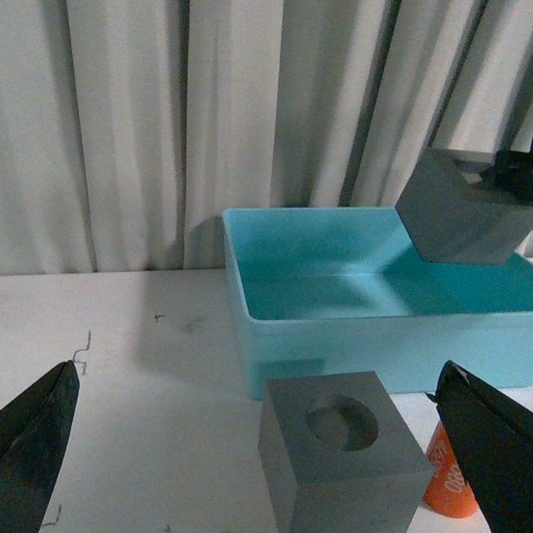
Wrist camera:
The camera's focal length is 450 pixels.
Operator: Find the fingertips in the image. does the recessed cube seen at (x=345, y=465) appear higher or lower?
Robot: lower
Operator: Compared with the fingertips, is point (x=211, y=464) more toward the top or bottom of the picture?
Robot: bottom
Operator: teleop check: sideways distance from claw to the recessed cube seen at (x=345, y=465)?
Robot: right by 78 mm
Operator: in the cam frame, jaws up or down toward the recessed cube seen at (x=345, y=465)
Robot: down
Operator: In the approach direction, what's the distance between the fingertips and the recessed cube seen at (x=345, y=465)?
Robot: about 102 mm
